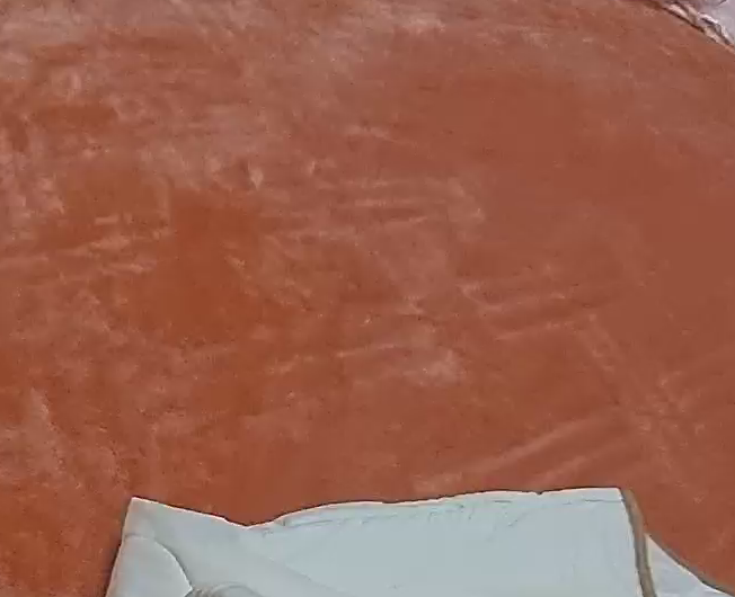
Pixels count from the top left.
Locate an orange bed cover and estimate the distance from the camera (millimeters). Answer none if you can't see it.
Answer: x=228, y=228, 352 millimetres
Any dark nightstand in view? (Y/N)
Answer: N
